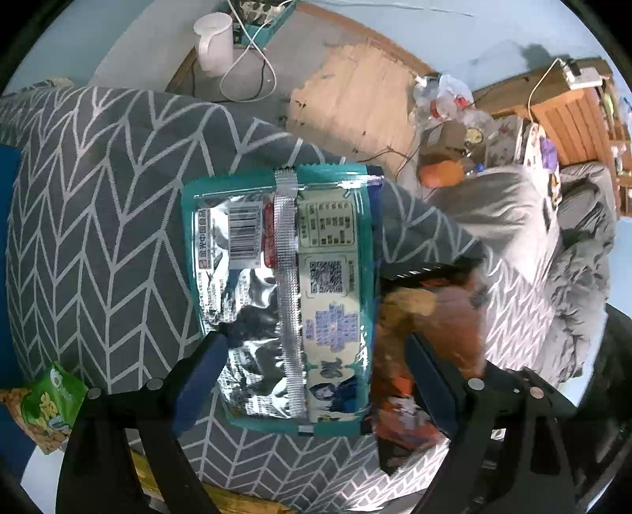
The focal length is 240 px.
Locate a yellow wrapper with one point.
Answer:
(233, 500)

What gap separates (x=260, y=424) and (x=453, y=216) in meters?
0.959

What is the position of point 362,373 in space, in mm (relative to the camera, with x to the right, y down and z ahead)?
(25, 55, 114)

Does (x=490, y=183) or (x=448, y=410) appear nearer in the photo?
(x=448, y=410)

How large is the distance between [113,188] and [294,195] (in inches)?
4.27

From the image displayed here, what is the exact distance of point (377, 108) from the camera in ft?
2.731

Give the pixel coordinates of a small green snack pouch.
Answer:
[47,407]

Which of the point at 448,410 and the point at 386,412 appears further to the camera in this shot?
the point at 386,412

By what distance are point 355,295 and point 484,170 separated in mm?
951

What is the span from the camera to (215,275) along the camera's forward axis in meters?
0.107

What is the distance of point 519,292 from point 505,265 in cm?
6.2

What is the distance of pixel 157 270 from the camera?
0.378ft

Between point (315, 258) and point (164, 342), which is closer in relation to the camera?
point (315, 258)

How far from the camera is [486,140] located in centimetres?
69.3

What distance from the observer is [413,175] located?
920 mm

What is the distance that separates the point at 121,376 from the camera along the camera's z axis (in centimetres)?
11.6

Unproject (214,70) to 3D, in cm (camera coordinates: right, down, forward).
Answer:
(-35.5, -69.6, 60.0)

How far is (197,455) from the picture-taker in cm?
14.1

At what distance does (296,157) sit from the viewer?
0.124m
